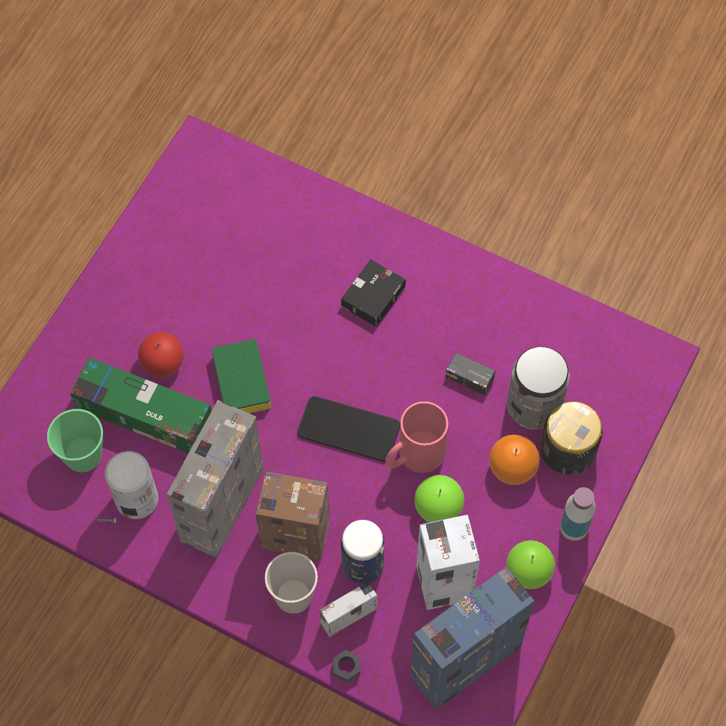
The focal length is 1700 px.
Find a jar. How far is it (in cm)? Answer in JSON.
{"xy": [570, 438], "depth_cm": 255.3}
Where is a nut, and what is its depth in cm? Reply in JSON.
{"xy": [348, 657], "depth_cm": 249.2}
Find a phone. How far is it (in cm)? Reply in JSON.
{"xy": [348, 428], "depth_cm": 265.5}
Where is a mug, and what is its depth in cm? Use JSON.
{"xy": [421, 438], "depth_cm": 265.2}
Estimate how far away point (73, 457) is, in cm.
264.0
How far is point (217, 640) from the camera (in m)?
3.16
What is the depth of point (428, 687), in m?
2.42
